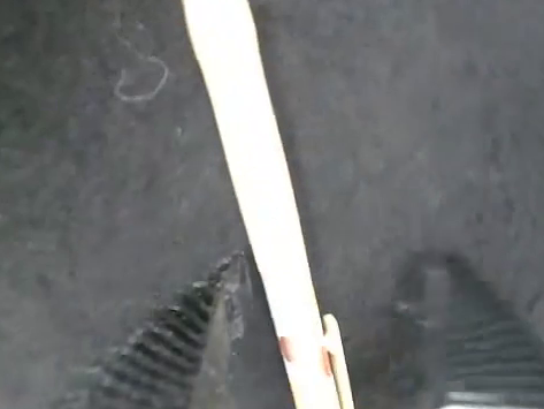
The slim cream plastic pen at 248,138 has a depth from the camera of 114 mm.
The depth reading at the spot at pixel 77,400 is 88 mm.
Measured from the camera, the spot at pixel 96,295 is 124 mm away.
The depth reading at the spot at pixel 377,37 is 107 mm.
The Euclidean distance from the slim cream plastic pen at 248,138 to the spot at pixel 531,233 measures 73 mm.
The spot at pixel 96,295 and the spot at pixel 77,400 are 39 mm apart.
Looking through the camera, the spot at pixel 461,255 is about 125 mm away.
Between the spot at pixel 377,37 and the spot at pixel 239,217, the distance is 49 mm.
